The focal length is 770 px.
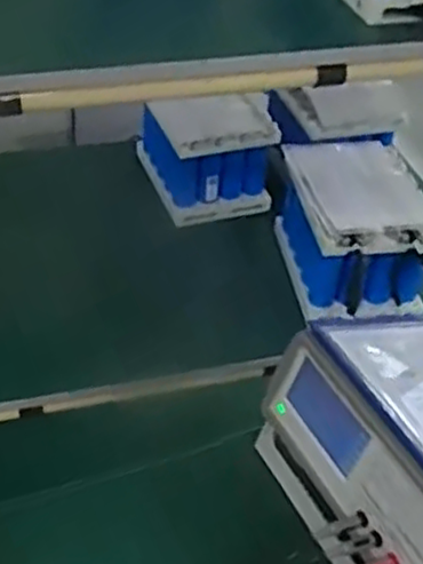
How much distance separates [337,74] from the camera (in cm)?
78.7

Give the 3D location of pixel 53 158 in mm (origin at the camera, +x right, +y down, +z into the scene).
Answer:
(-292, -228, 1396)

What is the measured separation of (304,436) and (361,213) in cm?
44.5

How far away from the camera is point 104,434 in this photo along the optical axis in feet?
4.152

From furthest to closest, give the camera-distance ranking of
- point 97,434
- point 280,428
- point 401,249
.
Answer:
point 97,434 > point 401,249 > point 280,428

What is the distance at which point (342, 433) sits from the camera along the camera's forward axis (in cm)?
64.9

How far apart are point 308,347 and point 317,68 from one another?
28.7cm

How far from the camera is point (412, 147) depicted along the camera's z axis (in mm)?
1273

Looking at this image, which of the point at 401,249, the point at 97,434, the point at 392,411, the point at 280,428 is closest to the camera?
the point at 392,411

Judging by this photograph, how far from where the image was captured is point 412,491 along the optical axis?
59.8 cm

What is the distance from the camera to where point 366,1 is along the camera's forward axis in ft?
2.678

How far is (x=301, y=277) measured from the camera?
1146mm

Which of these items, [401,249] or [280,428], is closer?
[280,428]

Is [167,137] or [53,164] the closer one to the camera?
[167,137]

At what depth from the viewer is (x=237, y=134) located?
119.6 centimetres

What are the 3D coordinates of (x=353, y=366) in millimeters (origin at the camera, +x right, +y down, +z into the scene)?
(116, 69, 638)

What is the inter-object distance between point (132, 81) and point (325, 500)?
1.355 ft

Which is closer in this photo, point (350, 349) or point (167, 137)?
point (350, 349)

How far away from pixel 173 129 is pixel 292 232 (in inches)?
9.48

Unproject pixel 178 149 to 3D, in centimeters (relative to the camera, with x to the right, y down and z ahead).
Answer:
(-5.0, -20.2, 115.8)

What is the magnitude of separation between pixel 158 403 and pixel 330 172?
0.446m

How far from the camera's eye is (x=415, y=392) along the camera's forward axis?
2.108 ft

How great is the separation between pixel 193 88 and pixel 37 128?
88.1 cm
